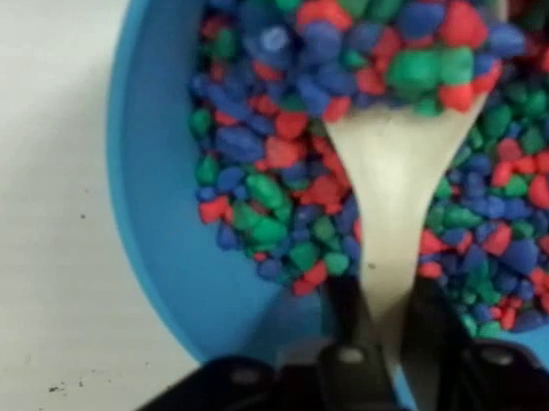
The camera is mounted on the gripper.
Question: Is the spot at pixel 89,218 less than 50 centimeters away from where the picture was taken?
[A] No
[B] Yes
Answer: [B] Yes

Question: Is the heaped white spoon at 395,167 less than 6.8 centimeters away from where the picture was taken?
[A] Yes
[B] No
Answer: [B] No

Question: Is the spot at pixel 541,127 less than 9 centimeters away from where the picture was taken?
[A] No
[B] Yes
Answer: [A] No

